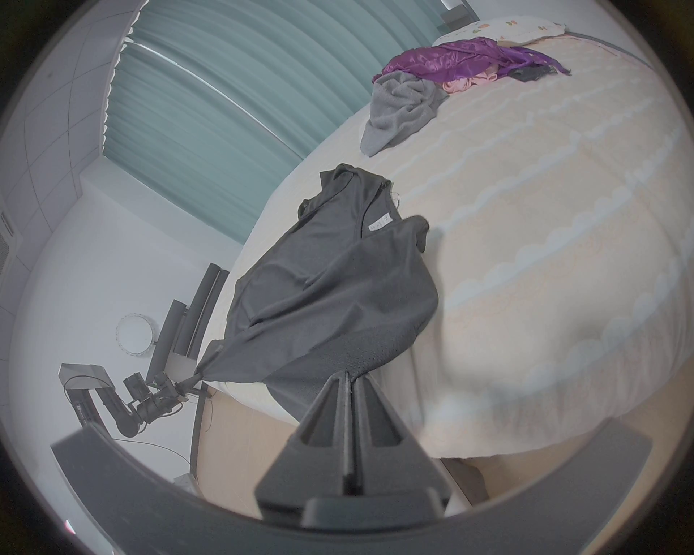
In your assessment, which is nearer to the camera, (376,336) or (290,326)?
(376,336)

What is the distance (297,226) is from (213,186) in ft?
6.860

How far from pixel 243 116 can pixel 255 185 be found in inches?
28.98

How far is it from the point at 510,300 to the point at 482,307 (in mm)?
21

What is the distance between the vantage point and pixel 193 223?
2038 mm

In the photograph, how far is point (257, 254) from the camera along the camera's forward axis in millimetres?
660

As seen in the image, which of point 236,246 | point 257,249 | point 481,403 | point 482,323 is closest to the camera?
point 481,403

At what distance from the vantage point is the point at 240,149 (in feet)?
4.607

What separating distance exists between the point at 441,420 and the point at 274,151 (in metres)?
1.992

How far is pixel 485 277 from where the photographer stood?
123 mm

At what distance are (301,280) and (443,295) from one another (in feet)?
0.717

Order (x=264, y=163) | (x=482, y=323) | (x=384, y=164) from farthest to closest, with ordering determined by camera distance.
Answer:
1. (x=264, y=163)
2. (x=384, y=164)
3. (x=482, y=323)

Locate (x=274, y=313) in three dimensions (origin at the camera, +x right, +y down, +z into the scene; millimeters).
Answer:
(-114, 57, 280)

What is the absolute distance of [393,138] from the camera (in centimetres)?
31.8

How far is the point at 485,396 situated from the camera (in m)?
0.089

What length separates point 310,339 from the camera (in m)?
0.203

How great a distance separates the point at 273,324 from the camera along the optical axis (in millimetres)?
271

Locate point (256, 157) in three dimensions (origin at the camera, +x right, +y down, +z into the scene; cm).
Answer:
(-86.5, -114.1, 150.1)

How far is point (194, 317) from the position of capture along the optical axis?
5.733 feet

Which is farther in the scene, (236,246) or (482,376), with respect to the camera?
(236,246)

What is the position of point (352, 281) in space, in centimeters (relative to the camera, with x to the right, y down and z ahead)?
(0.7, 0.5, 19.8)

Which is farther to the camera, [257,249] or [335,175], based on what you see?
[257,249]

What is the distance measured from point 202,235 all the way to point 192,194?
0.566 metres
